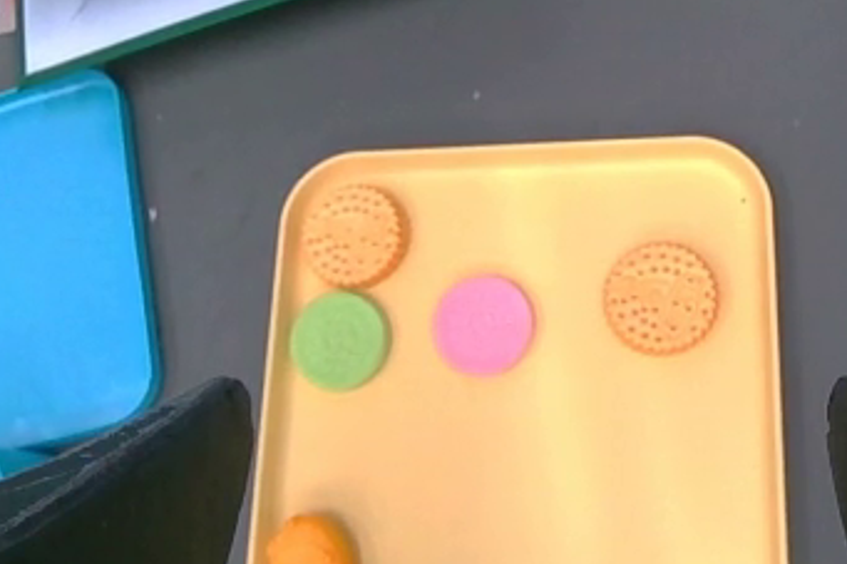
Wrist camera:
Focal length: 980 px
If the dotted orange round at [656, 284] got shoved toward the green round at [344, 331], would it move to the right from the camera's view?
no

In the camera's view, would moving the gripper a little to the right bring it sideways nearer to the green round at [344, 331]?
no

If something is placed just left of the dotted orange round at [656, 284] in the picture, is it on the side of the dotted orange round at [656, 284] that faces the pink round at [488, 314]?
yes

